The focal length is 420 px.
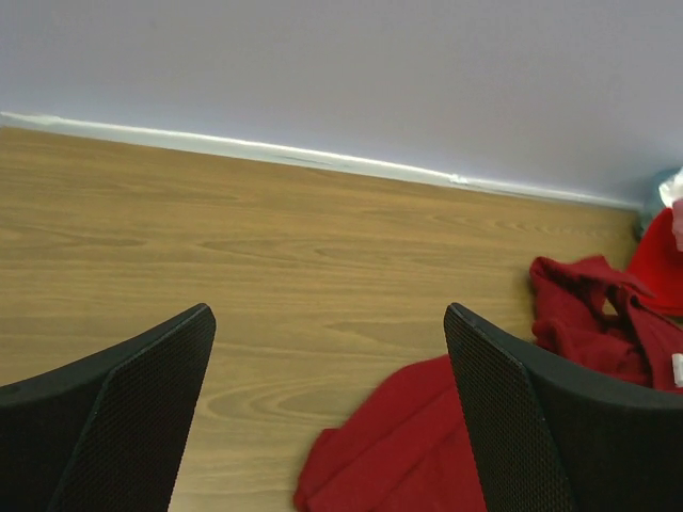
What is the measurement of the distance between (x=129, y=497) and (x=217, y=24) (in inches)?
18.40

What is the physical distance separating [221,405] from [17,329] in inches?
6.93

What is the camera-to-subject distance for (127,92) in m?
0.487

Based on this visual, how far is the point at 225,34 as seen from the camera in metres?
0.447

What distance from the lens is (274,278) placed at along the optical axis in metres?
0.424

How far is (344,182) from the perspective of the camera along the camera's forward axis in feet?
1.777

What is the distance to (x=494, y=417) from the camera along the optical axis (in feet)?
0.337

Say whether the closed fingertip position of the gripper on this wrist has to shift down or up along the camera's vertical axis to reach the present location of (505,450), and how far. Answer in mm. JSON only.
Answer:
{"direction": "down", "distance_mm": 25}

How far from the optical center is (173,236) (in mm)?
427

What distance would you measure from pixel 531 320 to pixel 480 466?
0.400m

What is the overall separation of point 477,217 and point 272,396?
1.201 feet

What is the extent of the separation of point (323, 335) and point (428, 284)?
14.2cm

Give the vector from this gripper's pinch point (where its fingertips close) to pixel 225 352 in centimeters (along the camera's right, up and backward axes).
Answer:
(-9.7, -6.1, -21.5)

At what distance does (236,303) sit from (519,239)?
380mm

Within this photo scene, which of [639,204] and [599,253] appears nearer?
[599,253]

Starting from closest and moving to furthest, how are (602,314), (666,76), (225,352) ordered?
1. (225,352)
2. (602,314)
3. (666,76)

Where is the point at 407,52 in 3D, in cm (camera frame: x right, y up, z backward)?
(7.2, 23.9, -47.6)

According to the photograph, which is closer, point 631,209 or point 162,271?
point 162,271

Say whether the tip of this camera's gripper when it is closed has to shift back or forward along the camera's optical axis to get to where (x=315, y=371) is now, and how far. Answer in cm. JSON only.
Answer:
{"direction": "forward", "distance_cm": 22.4}

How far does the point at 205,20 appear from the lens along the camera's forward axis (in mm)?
434

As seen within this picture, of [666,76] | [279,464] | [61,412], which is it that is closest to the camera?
[61,412]

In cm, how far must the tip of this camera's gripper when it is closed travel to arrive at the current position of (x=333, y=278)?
29.3

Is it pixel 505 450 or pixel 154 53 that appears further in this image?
pixel 154 53

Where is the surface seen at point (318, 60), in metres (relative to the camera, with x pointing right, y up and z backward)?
(-0.029, 0.230, -0.475)

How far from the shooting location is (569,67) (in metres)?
0.503

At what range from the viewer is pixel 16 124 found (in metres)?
0.483

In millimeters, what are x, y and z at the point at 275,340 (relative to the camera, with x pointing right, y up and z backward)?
(-63, -73, -382)
